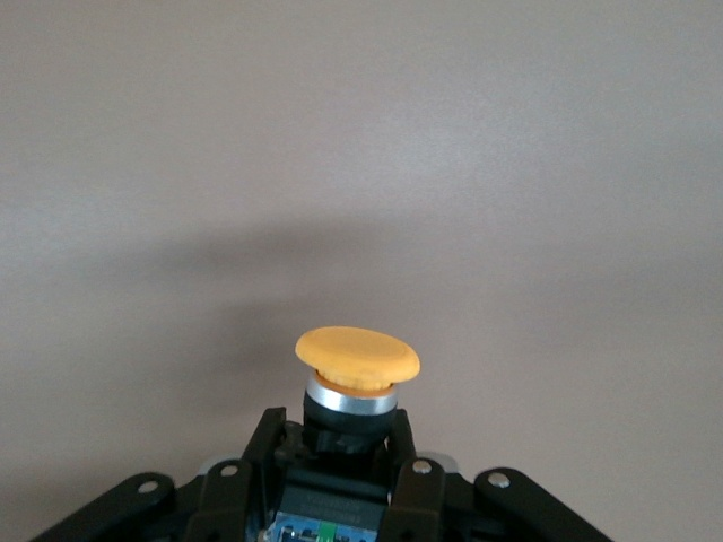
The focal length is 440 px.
Depth of the button at (356, 378) from the viewer? Tell me briefly. -> About 12.4 cm from the camera.
How much distance separates the camera from the point at (38, 269)? Tell me briefly. -> Roughly 32.2 cm.
Depth reading at the point at (665, 47)? Tell me briefly. -> That's 29.7 cm.
So how far away from us is the point at (78, 339) in this picture? Tell me briefly. -> 33.1 cm from the camera.
Measure the point at (332, 154) to the button at (356, 378), straight line. Tell me briefly. -> Looks like 21.8 cm.
What distance is the point at (644, 150) from the camera at? Tell me briefly. -> Estimated at 30.9 cm.
Give me the depth of the point at (224, 165). Tell me briefly. -> The depth is 31.0 cm.
